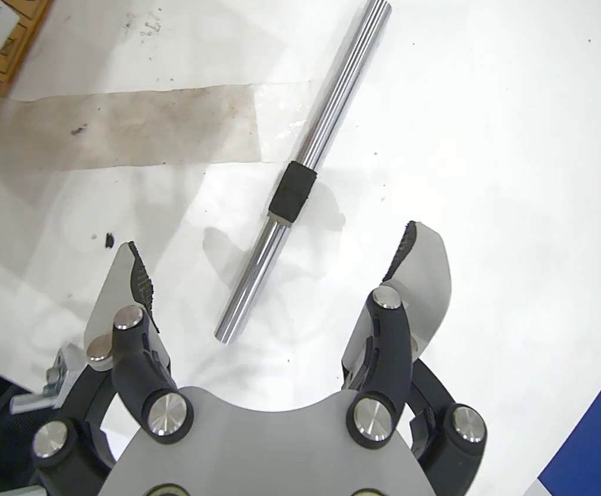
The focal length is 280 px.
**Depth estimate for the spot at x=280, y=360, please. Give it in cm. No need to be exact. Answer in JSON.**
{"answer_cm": 20}

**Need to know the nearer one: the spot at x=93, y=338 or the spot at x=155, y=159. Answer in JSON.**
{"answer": "spot at x=93, y=338"}

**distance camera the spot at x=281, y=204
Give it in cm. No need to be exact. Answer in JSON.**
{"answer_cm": 17}

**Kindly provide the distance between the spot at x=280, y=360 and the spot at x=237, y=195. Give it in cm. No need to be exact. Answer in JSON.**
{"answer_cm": 12}

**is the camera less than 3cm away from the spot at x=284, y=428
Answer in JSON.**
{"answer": false}

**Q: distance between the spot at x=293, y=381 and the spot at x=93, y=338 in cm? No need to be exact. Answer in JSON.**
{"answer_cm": 15}

